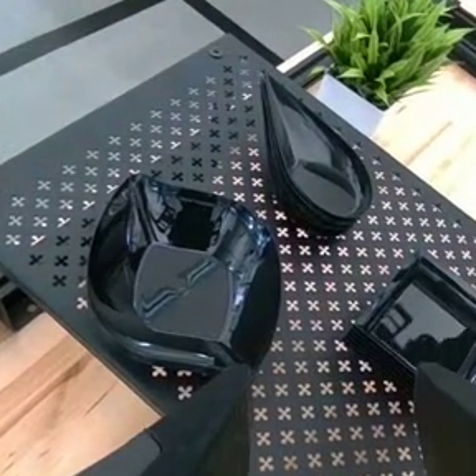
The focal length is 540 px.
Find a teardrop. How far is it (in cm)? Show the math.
Pixel: (316, 154)
Endpoints: (264, 125), (358, 219)
Size in the image = √((358 − 264)² + (219 − 125)²) = 133 px
Real size ≈ 7.2 cm
Distance from the camera = focal length × real size / size in the image = 540 × 7.2 / 133 = 29.2 cm
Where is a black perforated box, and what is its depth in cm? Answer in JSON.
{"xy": [303, 417], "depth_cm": 25.1}
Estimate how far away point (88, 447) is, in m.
0.348
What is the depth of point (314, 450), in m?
0.246
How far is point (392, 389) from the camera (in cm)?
27.0
